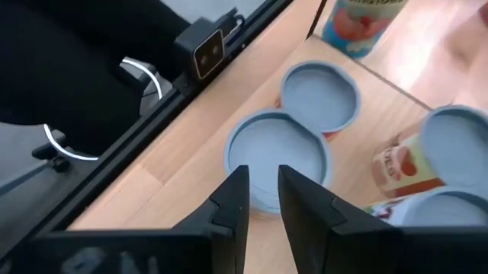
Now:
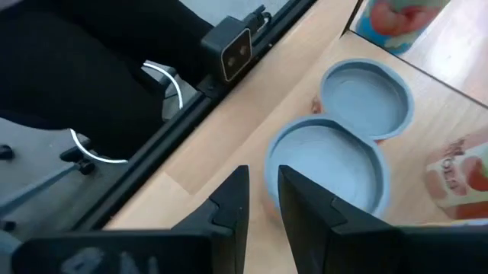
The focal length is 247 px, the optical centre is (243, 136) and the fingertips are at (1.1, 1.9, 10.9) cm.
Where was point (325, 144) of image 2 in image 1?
[280, 135]
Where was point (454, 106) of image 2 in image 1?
[400, 105]
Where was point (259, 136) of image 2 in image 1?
[227, 129]
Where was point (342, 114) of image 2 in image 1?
[298, 109]
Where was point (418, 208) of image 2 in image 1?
[366, 193]
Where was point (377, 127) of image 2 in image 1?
[329, 122]
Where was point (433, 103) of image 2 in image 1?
[381, 102]
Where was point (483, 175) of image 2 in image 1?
[411, 161]
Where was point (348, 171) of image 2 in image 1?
[300, 159]
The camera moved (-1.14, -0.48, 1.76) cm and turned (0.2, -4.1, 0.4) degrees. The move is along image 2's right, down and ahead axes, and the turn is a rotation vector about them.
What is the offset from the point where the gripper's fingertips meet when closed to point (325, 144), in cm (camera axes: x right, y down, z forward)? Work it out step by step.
Same point in image 1: (280, 135)
Lens distortion: small
Corrected for the turn = (280, 135) rotated by (-0.2, 4.1, -0.4) degrees = (298, 136)
Parallax in x = 298 − 325 = -27 px
Pixels from centre = 298 − 243 = 55 px
Depth = (focal length × move right − pixels from centre × move ahead) / parallax = (247 × (-1.14) − 55 × 1.76) / (-27) = (-281.58 − 96.8) / (-27) = -378.38 / (-27) = 14.0 cm
Right of the camera = (x − centre x) × depth / focal length = (325 − 243) × 14.0 / 247 = 4.6 cm
Down from the camera = (y − centre y) × depth / focal length = (144 − 136) × 14.0 / 247 = 0.5 cm
Offset = (right, down, depth) − fingertips = (4.6, 0.5, 14.0) − (1.1, 1.9, 10.9) = (3.5, -1.4, 3.1) cm
If I closed now, would that point be between the fingertips? no
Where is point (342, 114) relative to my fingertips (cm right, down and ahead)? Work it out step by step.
Same point in image 1: (298, 109)
Lens distortion: small
Corrected for the turn = (298, 109) rotated by (-0.2, 4.1, -0.4) degrees = (317, 109)
Parallax in x = 317 − 342 = -25 px
Pixels from centre = 317 − 243 = 74 px
Depth = (focal length × move right − pixels from centre × move ahead) / parallax = (247 × (-1.14) − 74 × 1.76) / (-25) = (-281.58 − 130.24) / (-25) = -411.82 / (-25) = 16.5 cm
Right of the camera = (x − centre x) × depth / focal length = (342 − 243) × 16.5 / 247 = 6.6 cm
Down from the camera = (y − centre y) × depth / focal length = (114 − 136) × 16.5 / 247 = -1.5 cm
Offset = (right, down, depth) − fingertips = (6.6, -1.5, 16.5) − (1.1, 1.9, 10.9) = (5.5, -3.4, 5.6) cm
If I closed now, would that point be between the fingertips? no
